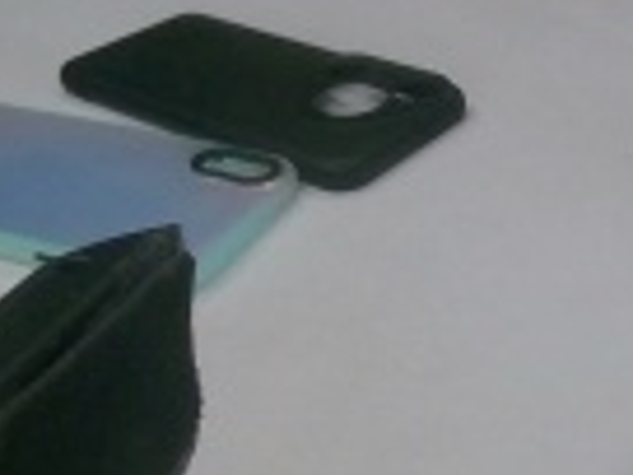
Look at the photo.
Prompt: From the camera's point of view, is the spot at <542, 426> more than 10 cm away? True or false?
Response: True.

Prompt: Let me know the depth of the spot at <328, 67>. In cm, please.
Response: 42 cm.

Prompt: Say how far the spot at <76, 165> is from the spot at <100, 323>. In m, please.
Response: 0.31 m.

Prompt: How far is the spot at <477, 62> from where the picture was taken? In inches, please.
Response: 17 in.

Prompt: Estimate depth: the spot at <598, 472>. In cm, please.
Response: 24 cm.

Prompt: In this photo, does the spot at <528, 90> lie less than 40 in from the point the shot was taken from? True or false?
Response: True.

